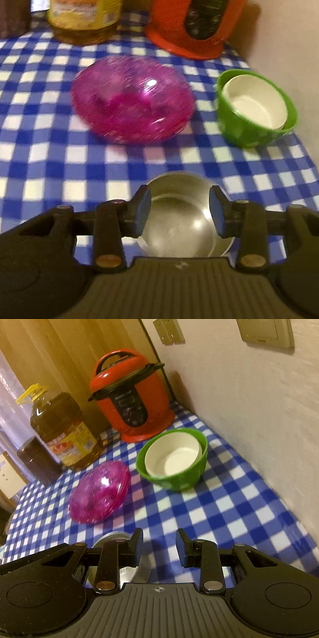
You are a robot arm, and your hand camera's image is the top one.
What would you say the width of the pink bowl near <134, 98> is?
About 0.182 m.
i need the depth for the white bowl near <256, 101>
About 0.448 m.
